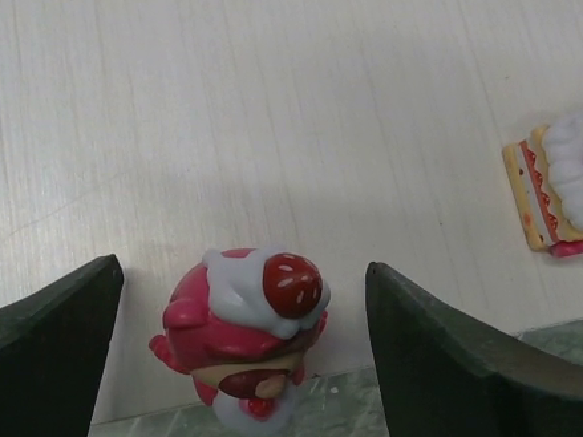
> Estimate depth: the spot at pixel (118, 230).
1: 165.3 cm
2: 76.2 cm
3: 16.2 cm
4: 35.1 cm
3
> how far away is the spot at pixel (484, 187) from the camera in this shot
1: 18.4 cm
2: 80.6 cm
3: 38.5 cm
1
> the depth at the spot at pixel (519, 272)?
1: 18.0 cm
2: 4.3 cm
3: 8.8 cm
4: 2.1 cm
1
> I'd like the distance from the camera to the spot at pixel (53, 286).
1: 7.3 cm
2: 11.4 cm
2
